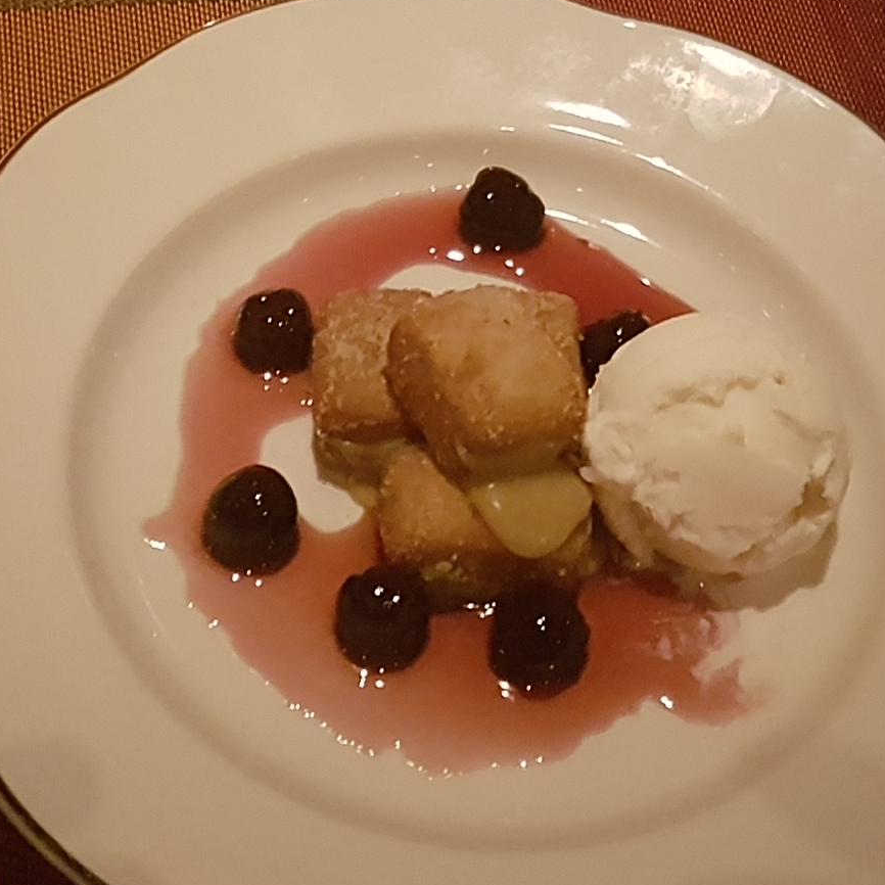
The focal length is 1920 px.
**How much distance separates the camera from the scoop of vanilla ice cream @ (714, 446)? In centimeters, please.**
I'd estimate 37 cm.

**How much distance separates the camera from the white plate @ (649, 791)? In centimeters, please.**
I'd estimate 36 cm.

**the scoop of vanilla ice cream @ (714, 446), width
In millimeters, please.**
It measures about 56 mm.

